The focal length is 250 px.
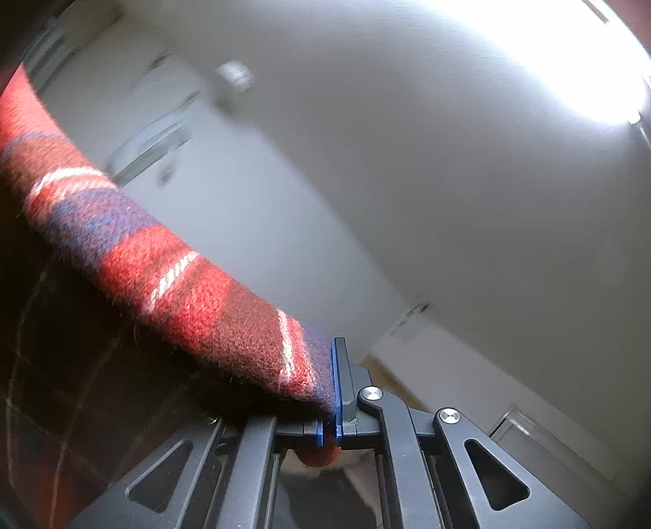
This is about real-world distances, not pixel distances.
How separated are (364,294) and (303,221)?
0.503 m

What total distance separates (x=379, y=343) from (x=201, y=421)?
142.8 cm

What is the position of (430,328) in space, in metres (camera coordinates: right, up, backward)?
(0.557, -0.262, -1.237)

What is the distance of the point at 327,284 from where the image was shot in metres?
1.151

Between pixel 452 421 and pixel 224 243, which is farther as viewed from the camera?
pixel 224 243

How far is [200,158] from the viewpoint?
742 mm

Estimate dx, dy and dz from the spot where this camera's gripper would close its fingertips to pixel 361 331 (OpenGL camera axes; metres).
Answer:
(0.191, -0.247, -1.220)

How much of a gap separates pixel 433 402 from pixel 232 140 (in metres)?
1.402

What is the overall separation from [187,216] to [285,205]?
15.10 inches

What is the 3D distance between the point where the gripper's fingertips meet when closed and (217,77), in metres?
0.799

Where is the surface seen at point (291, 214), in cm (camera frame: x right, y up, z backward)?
(-13.6, 26.0, -96.9)

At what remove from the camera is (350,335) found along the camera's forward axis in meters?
1.321

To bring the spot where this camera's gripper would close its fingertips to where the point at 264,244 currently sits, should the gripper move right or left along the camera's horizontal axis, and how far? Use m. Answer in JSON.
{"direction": "left", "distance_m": 0.243}

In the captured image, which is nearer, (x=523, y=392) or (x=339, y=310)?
(x=523, y=392)

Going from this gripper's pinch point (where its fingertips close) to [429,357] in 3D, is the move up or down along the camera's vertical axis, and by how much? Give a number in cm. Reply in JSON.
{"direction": "down", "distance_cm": 35.9}

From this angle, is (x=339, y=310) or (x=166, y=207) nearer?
(x=166, y=207)

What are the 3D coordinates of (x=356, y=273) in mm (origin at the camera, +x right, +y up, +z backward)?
(147, 31, -1201)

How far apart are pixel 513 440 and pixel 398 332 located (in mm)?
880

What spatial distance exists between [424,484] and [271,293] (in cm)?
103.2

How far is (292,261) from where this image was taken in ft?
3.404

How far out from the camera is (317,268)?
1.102 m

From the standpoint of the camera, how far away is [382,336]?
4.648 ft

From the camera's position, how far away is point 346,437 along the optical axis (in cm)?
6.5

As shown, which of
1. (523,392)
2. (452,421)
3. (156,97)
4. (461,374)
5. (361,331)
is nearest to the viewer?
(452,421)

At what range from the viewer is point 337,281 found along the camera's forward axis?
1.169 meters

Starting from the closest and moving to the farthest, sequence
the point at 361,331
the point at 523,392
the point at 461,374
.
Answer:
the point at 523,392
the point at 461,374
the point at 361,331

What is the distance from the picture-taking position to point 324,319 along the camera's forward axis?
1.207 m
